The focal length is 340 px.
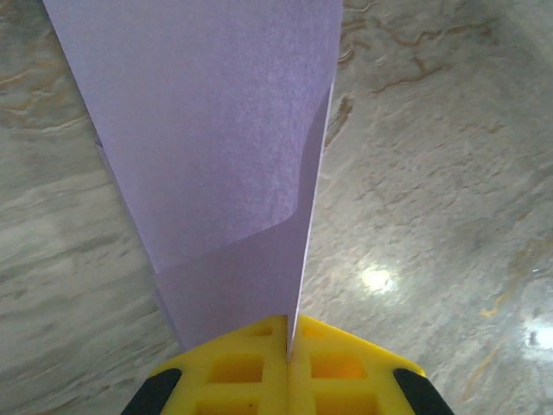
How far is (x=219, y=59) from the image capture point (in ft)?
0.382

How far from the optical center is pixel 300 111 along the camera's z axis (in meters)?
0.128

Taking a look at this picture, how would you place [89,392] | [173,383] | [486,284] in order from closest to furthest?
[173,383]
[89,392]
[486,284]

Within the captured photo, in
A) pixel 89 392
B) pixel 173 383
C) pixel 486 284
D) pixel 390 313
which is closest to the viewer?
pixel 173 383

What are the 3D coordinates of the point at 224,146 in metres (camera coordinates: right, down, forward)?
(-0.019, -0.021, 0.116)

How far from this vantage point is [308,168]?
0.129 metres

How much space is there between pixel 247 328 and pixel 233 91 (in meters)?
0.079

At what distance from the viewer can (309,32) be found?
0.131 meters

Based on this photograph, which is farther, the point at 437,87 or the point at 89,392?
the point at 437,87

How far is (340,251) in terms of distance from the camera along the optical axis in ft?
0.430

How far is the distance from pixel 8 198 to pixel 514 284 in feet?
0.689

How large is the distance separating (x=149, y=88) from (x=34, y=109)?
0.106 ft

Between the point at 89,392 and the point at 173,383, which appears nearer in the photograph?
the point at 173,383

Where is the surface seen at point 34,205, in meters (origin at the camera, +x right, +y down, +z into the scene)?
(-0.070, -0.001, 0.095)

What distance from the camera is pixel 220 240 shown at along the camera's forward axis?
0.376 feet

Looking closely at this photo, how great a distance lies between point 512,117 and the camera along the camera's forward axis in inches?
6.79

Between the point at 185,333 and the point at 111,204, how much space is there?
47 millimetres

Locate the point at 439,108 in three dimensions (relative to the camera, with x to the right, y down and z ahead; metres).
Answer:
(0.072, -0.045, 0.154)

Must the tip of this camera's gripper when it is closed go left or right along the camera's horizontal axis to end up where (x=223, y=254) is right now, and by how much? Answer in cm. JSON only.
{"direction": "left", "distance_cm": 2.1}

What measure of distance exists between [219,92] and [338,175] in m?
0.054

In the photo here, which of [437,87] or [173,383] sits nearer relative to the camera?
[173,383]

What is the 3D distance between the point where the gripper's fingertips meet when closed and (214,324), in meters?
0.030

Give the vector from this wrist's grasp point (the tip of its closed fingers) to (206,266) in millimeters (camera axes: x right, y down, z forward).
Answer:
(-26, -16, 20)

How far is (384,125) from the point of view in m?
0.142

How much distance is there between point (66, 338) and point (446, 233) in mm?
149

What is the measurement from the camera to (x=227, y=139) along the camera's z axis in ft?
0.383

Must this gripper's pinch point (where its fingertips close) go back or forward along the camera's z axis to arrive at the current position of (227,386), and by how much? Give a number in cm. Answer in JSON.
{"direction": "back", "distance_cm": 3.4}
